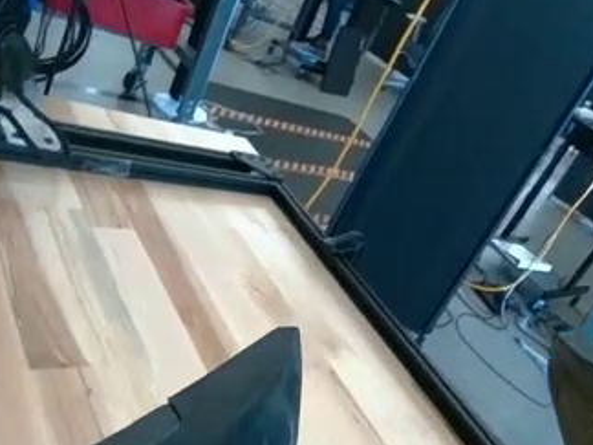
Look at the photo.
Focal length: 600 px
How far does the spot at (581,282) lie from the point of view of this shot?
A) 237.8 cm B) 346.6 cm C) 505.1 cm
B
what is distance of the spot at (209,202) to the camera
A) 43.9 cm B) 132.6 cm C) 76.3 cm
C
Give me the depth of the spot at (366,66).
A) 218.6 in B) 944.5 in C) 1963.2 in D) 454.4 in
A
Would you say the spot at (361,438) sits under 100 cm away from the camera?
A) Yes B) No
A
